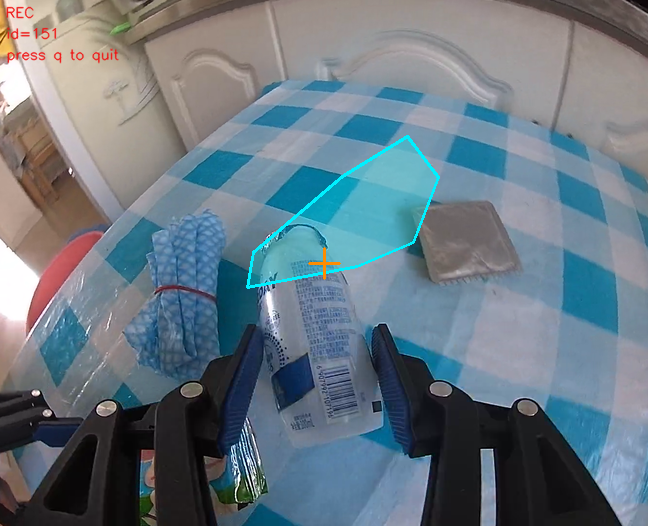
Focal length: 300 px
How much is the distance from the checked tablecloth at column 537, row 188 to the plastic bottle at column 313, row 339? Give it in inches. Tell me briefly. About 9.4 inches, straight-line.
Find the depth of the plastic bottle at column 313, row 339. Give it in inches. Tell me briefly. Somewhere near 4.1 inches.
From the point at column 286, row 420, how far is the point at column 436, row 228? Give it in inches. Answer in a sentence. It comes to 5.7 inches.
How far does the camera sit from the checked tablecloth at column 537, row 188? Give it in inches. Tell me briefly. About 8.2 inches.
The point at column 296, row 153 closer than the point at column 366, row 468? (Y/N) N.
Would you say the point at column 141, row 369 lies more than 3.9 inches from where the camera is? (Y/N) Y.
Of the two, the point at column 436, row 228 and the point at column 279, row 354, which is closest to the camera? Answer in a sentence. The nearer one is the point at column 279, row 354.
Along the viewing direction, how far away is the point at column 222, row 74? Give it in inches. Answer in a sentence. The point at column 222, row 74 sits about 18.7 inches away.
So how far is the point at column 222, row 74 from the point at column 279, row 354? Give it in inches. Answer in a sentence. The distance is about 22.5 inches.
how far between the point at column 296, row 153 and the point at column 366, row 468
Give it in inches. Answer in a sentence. It comes to 10.1 inches.
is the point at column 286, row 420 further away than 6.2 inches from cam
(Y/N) N.
